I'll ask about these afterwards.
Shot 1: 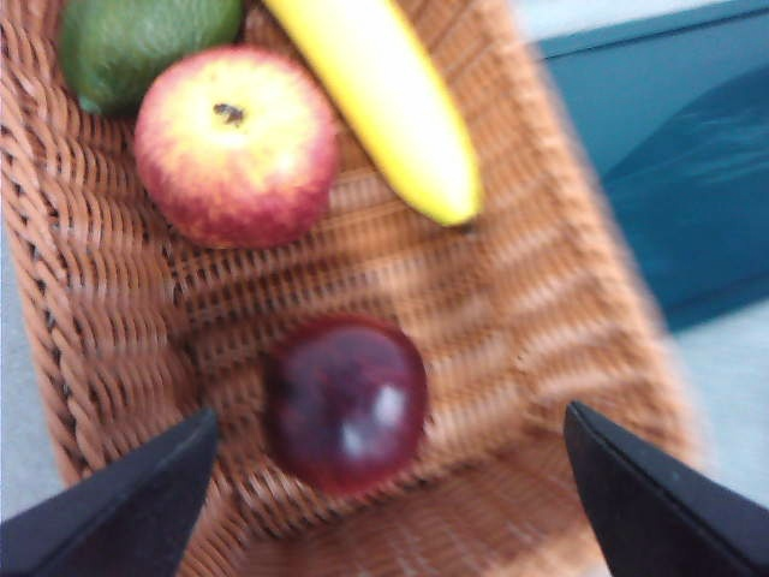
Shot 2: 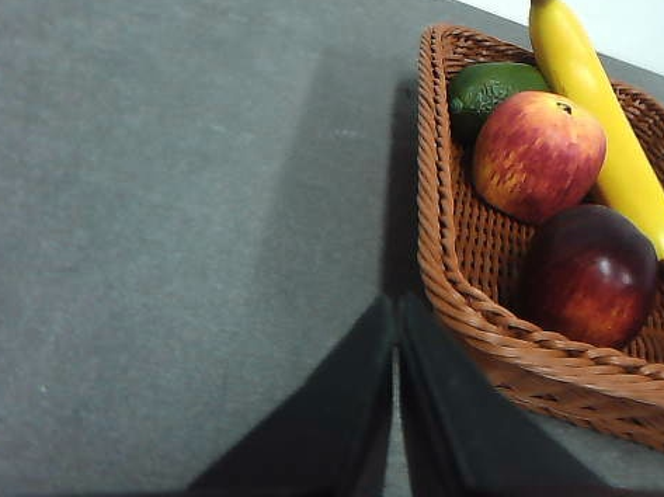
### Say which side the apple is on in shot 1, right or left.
left

